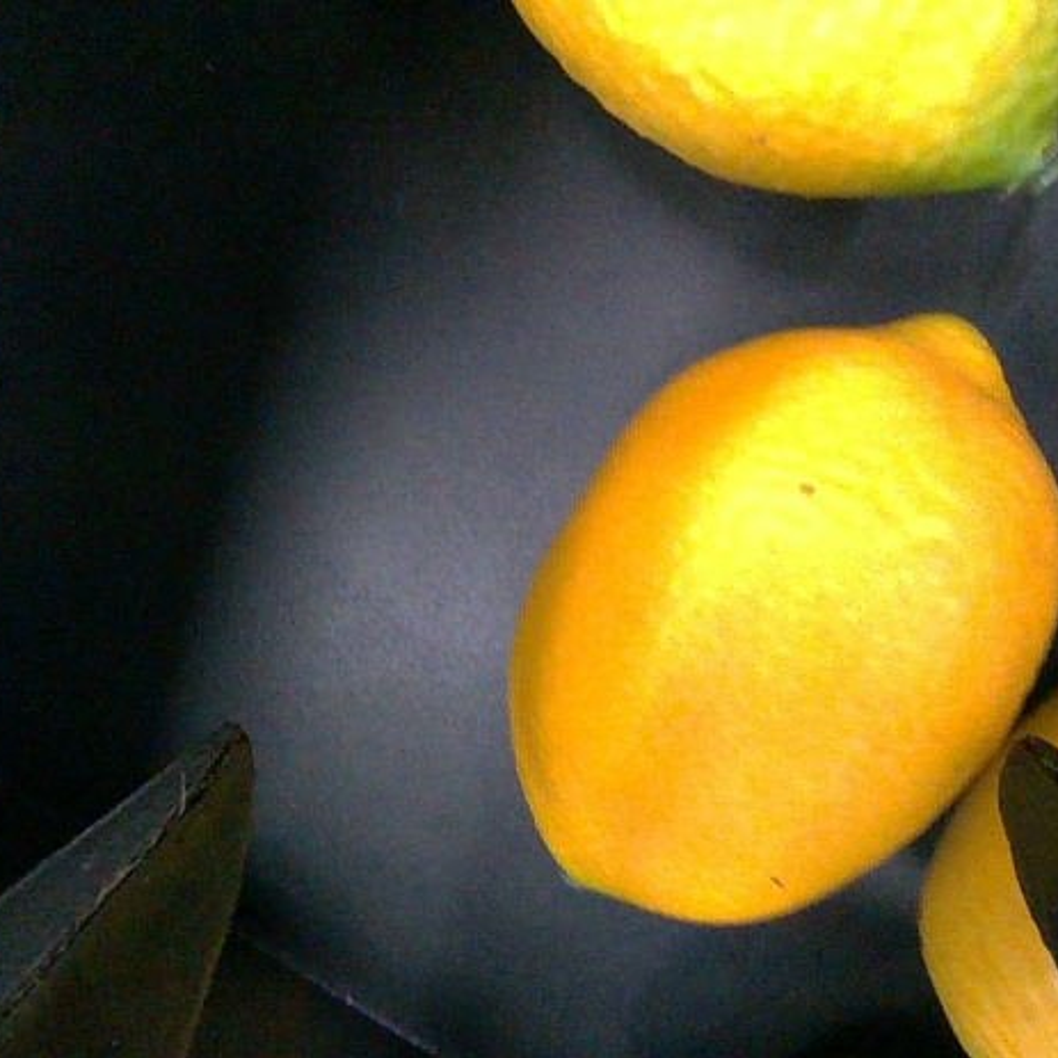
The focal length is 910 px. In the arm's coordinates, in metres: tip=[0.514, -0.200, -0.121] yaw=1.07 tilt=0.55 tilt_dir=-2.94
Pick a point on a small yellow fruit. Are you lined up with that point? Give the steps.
Small yellow fruit: at (791, 604)
Spot straight below the gripper: (635, 750)
Offset right in the picture ≈ 0.016 m
Offset up in the picture ≈ 0.018 m
Picture right, in the arm's axes = (cos(yaw), sin(yaw)) = (cos(1.07), sin(1.07)) = (0.480, 0.877)
Picture up, in the arm's axes = (-sin(yaw), cos(yaw)) = (-0.877, 0.480)
Move = offset right * picture right + offset up * picture up = 0.016 * (0.480, 0.877) + 0.018 * (-0.877, 0.480) = (-0.008, 0.023) m
Target = tip + move = (0.514, -0.200) + (-0.008, 0.023) = (0.506, -0.177) m
Distance to move = sqrt((-0.008)^2 + 0.023^2) = 0.024 m
Lined up (within 0.02 m)? 0.024 >= 0.02, so no
